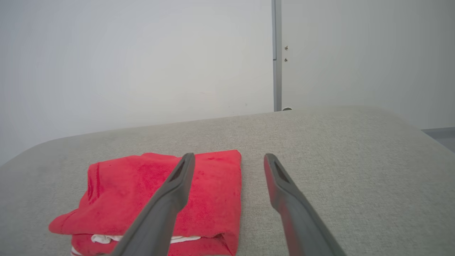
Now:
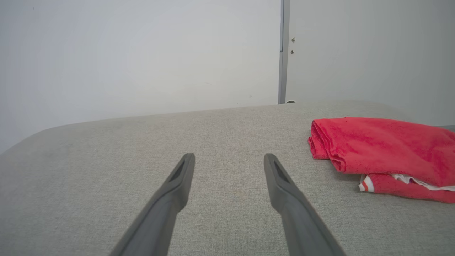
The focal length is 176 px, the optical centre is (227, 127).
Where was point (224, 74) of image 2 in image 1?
[219, 83]
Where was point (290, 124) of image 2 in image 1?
[282, 132]
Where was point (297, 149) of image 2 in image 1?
[289, 158]
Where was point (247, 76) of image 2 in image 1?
[241, 85]
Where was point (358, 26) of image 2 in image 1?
[350, 32]
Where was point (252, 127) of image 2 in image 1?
[245, 136]
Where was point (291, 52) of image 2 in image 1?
[285, 60]
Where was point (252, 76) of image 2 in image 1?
[247, 84]
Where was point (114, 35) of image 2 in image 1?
[109, 48]
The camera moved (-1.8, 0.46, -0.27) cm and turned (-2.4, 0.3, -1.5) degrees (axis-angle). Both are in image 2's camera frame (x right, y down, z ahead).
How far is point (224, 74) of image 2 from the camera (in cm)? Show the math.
In image 1: (219, 83)
Lens distortion: small
With the camera's turn undone = (219, 83) rotated by (2.4, -0.3, 1.5) degrees = (219, 75)
Shift in x = 219 - 224 = -5 px, too small to triangulate
Estimated depth: about 62.0 cm
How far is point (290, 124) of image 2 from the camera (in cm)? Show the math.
In image 1: (282, 132)
Lens distortion: small
With the camera's turn undone = (282, 132) rotated by (2.4, -0.3, 1.5) degrees = (281, 126)
Shift in x = 281 - 290 = -9 px, too small to triangulate
Estimated depth: about 35.5 cm
